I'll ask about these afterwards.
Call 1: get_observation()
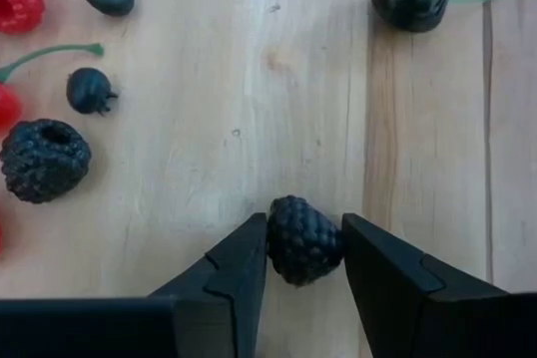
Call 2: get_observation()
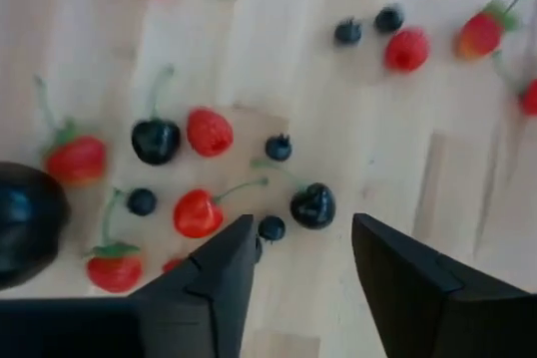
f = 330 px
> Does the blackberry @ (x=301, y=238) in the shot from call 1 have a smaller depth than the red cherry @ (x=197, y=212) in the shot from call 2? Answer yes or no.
yes
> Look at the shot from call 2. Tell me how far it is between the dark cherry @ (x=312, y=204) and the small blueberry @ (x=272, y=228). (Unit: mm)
26
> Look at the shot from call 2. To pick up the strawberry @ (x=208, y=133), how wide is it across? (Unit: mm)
23
